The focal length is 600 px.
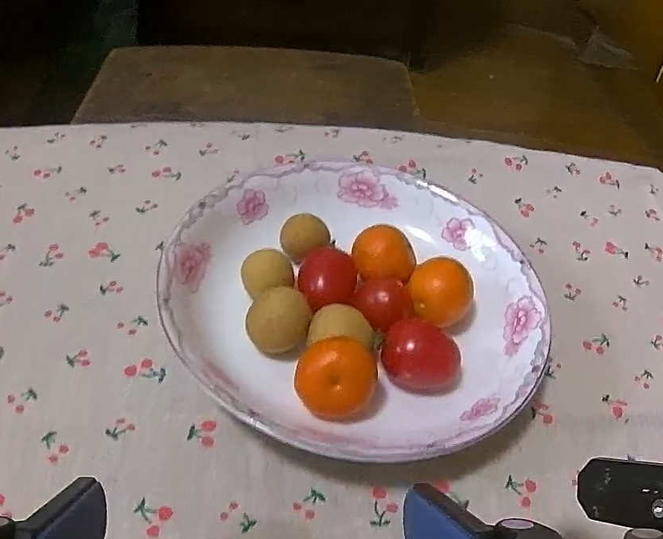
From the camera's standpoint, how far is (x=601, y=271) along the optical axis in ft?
1.197

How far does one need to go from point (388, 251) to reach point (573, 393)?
12.3 centimetres

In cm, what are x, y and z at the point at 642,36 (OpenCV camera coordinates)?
(68.4, -52.5, 111.0)

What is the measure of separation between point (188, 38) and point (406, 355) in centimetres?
97.2

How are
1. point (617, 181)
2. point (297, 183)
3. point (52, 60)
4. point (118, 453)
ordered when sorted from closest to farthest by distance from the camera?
point (118, 453) → point (297, 183) → point (617, 181) → point (52, 60)

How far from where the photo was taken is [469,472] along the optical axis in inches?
10.06

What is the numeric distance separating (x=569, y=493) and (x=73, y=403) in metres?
0.236

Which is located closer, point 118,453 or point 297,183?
point 118,453

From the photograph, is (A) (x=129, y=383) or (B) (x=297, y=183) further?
(B) (x=297, y=183)

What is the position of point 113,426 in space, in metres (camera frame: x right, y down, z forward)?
(-0.096, 0.068, 0.245)

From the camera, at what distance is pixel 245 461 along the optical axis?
245mm

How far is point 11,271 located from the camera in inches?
11.89

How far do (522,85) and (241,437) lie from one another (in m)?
1.136

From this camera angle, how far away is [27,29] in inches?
22.65

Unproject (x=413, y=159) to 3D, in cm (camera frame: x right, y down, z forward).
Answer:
(5.8, -7.7, 41.1)

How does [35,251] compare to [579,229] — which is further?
[579,229]

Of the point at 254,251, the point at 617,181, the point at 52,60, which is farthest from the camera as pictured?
the point at 52,60

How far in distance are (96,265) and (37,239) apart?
0.047m

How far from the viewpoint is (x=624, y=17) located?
1.175m

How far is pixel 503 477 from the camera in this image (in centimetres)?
25.5

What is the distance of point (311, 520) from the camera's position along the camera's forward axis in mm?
230

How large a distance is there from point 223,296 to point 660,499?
8.53 inches

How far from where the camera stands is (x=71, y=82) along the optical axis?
73.8 cm
